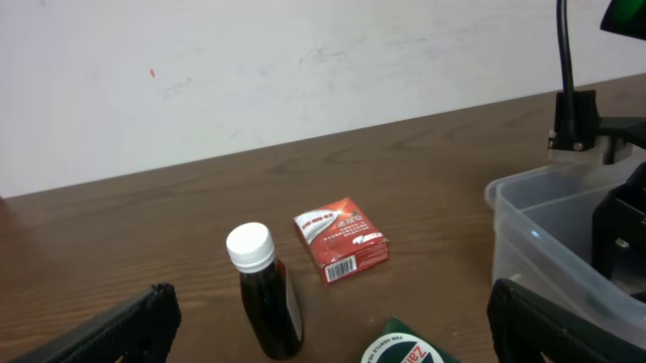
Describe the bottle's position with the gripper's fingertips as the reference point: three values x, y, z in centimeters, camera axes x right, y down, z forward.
(-3.7, 5.7, 13.8)
